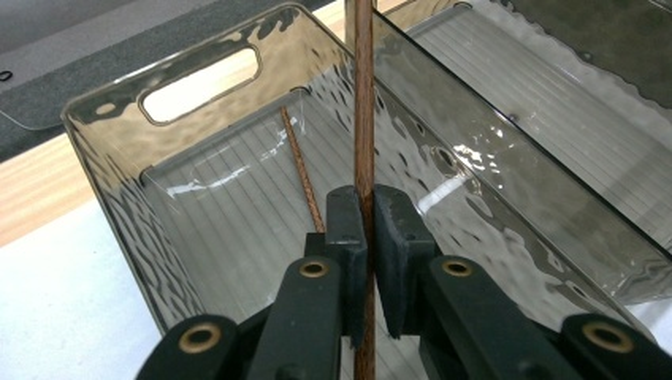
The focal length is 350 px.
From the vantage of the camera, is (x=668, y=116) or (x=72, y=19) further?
(x=72, y=19)

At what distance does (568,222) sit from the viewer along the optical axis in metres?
0.18

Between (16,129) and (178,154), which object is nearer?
(178,154)

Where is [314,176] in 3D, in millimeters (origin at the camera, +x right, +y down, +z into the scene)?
(-16, -10, 252)

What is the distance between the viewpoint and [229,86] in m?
0.25

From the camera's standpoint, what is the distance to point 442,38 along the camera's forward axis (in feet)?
1.03

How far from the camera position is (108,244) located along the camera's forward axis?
0.23 meters

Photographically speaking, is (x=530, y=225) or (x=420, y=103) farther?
(x=420, y=103)

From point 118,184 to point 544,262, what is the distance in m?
0.23

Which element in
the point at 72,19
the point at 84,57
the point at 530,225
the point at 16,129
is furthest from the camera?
the point at 72,19

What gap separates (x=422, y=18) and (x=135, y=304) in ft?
1.07

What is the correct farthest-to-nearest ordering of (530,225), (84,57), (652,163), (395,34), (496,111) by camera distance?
(84,57) > (652,163) > (395,34) > (496,111) > (530,225)

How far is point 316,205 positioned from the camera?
237 millimetres

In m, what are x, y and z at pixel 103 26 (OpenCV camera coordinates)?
(-0.860, -0.609, 1.263)

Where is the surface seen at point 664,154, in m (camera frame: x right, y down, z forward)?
(0.247, -0.027, 0.256)

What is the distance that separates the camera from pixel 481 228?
0.610ft

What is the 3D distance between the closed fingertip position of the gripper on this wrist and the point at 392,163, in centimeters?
12.6

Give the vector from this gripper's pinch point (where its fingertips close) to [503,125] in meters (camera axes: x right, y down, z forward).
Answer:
(0.079, -0.042, 0.068)

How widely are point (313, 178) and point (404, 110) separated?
0.299 ft

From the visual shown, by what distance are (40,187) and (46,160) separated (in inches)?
1.00

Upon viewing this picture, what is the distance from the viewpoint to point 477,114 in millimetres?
193

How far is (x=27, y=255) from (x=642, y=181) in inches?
16.93

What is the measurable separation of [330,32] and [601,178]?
0.22m

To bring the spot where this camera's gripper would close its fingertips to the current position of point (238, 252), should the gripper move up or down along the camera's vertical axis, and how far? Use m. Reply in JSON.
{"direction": "down", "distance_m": 0.034}

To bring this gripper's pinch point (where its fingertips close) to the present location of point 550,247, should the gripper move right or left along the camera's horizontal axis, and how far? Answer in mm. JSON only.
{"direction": "right", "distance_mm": 85}

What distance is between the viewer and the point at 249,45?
0.23m

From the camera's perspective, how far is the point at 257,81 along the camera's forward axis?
0.26m
